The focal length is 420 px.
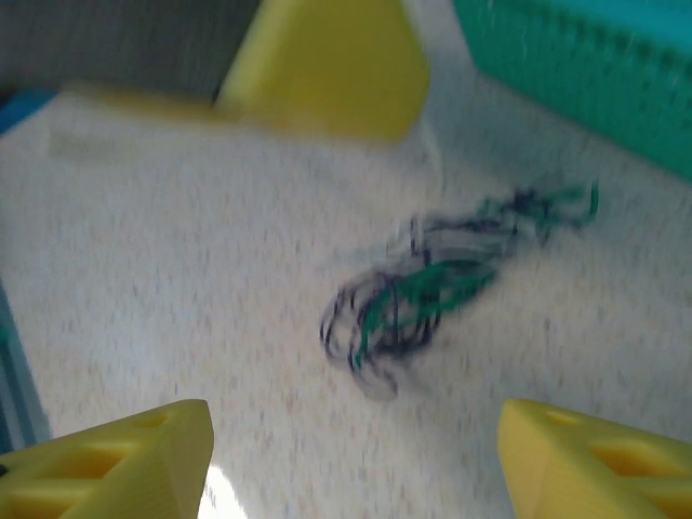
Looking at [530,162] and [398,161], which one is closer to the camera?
[530,162]

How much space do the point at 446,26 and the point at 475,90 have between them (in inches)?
3.37

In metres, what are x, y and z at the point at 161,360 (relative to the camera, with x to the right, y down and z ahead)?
(-0.117, 0.061, 0.266)

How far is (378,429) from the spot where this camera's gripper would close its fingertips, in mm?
130

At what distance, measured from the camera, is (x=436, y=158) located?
0.943 feet

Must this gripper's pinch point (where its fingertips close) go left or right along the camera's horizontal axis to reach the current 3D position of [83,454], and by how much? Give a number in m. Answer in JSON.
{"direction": "left", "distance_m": 0.047}

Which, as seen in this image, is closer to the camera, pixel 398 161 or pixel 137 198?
pixel 398 161

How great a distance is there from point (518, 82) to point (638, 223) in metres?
0.12

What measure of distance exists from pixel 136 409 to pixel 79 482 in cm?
22.0

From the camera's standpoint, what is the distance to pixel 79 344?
0.29 meters

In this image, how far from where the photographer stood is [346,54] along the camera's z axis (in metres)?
0.07

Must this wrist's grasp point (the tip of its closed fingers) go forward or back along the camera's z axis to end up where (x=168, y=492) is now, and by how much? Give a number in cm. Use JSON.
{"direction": "back", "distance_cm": 1.9}

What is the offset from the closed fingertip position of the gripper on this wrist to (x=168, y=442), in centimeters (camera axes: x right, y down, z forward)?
(-3.3, -0.3, -1.9)

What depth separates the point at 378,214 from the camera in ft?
0.91

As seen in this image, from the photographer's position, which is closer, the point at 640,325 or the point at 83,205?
the point at 640,325

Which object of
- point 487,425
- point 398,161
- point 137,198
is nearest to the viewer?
point 487,425

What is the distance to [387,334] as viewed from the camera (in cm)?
23.5

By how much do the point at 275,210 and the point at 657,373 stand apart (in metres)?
0.24

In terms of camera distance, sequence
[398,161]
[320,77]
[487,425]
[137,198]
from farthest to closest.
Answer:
1. [137,198]
2. [398,161]
3. [487,425]
4. [320,77]

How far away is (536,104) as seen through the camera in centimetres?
28.7

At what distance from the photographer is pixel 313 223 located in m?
0.29

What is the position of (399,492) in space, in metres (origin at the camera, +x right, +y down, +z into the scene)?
(0.024, 0.107, 0.197)

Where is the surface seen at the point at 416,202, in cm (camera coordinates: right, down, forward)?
(4.5, -3.9, 27.4)

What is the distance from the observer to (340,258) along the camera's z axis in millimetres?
268

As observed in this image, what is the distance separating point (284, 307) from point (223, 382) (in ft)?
0.18

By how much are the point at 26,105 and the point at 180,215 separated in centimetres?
34.7

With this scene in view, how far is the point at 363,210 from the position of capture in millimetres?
282
